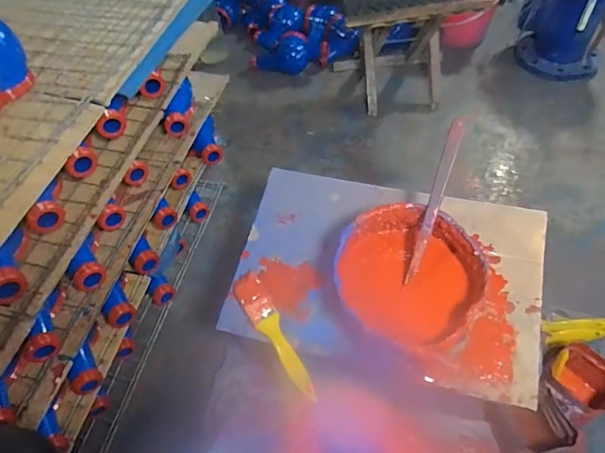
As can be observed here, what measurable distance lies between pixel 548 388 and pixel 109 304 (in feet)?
2.157

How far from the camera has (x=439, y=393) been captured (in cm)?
71.9

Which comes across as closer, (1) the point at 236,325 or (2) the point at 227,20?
(1) the point at 236,325

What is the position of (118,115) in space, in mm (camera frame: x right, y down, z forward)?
(-258, -156, 650)

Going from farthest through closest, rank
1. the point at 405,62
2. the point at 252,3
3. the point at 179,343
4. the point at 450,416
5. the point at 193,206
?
the point at 252,3 → the point at 405,62 → the point at 193,206 → the point at 179,343 → the point at 450,416

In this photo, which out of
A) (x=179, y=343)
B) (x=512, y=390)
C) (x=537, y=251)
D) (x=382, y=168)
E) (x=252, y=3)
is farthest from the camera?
(x=252, y=3)

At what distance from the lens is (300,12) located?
1318 millimetres

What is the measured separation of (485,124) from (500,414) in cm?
67.4

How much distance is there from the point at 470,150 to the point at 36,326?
0.907 metres

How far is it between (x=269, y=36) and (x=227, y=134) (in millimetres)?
363

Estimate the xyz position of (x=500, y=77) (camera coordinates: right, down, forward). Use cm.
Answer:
(51.1, -38.5, 120.1)

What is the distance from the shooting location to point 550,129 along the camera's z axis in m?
1.087

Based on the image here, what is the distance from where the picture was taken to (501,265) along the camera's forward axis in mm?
582

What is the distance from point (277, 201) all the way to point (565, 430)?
50.6cm

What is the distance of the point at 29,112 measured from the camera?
0.594 meters

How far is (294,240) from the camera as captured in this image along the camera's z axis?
25.24 inches

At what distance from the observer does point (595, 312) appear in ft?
2.672

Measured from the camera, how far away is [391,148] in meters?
1.064

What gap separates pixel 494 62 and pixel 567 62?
0.588 feet

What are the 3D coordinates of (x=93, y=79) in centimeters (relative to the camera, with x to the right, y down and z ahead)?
(-28.2, -19.9, 62.7)

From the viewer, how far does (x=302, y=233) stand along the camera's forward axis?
64.3 cm

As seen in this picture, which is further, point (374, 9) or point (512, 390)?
point (374, 9)

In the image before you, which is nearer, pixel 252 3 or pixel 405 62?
pixel 405 62
